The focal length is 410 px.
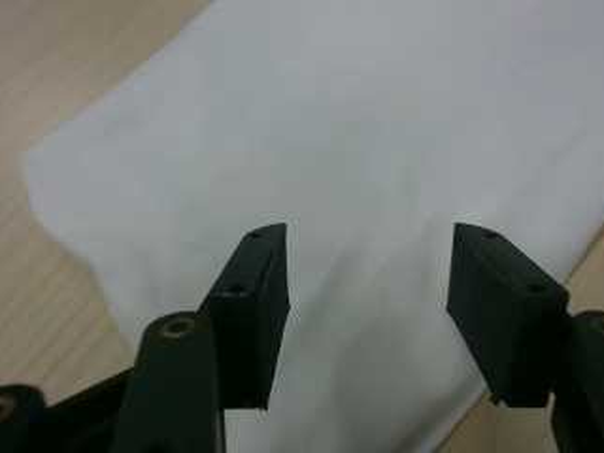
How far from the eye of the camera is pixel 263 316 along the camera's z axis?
0.077m

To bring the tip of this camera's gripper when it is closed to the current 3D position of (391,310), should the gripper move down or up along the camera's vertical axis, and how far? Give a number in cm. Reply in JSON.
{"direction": "down", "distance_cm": 1.8}

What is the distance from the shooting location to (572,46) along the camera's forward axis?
0.150 metres

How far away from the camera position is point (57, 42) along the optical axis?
0.747 feet

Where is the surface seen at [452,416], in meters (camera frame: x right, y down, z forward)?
(0.042, 0.053, 0.111)

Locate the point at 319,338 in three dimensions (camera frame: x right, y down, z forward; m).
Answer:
(0.006, 0.035, 0.126)

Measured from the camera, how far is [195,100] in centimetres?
18.4

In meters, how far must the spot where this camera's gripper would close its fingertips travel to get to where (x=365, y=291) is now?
0.022

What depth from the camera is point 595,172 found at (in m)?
0.127

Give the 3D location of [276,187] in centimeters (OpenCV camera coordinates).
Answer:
(-0.9, -1.4, 15.4)

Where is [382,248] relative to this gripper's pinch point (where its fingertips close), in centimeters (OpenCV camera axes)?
(0.7, 0.0, 2.2)

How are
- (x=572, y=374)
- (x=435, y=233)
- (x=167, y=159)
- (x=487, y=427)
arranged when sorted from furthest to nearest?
(x=167, y=159) → (x=435, y=233) → (x=487, y=427) → (x=572, y=374)

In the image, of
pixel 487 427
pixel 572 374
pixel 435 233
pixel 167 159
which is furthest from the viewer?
pixel 167 159

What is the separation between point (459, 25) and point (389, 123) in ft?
0.193

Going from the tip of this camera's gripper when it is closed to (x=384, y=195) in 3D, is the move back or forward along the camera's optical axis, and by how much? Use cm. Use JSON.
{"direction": "forward", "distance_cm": 3.0}

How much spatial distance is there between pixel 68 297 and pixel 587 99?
0.203 m

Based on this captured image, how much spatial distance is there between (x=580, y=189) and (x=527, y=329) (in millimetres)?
84

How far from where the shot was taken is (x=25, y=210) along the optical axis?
0.182m

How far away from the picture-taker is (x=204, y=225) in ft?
0.502

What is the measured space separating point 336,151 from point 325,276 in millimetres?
49

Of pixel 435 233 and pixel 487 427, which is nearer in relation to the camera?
pixel 487 427

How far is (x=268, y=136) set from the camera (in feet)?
0.541

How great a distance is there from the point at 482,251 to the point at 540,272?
0.49 inches

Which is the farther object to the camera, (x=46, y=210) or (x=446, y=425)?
(x=46, y=210)

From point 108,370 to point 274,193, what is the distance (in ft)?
0.269

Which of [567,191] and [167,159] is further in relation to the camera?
[167,159]

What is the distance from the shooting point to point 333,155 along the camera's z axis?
0.505ft
